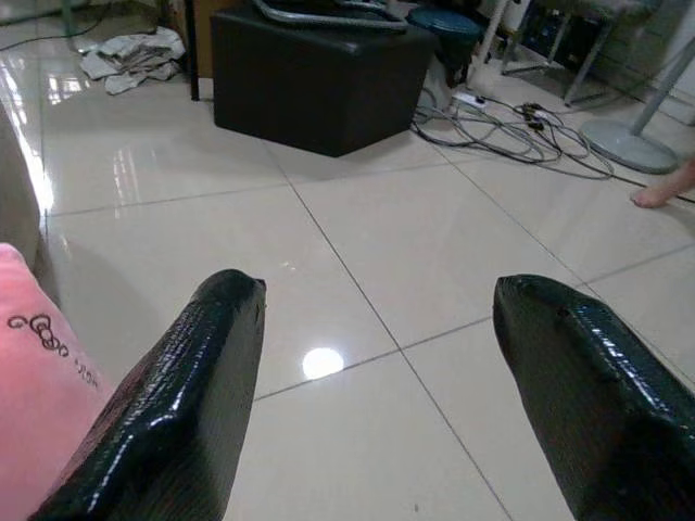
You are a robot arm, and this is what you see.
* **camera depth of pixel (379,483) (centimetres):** 63
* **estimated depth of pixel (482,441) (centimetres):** 71
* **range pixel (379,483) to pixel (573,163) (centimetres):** 126
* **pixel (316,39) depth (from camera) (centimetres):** 104
